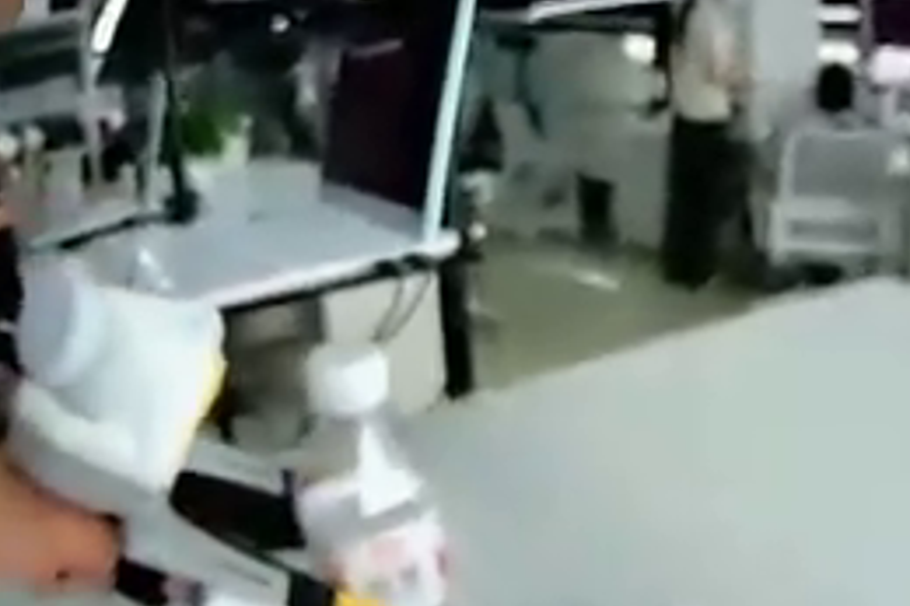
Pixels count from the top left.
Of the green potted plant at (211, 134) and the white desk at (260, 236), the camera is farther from the green potted plant.
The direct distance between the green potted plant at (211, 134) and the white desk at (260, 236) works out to 233.8 cm.
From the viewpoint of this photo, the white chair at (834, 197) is 287.9 cm away.
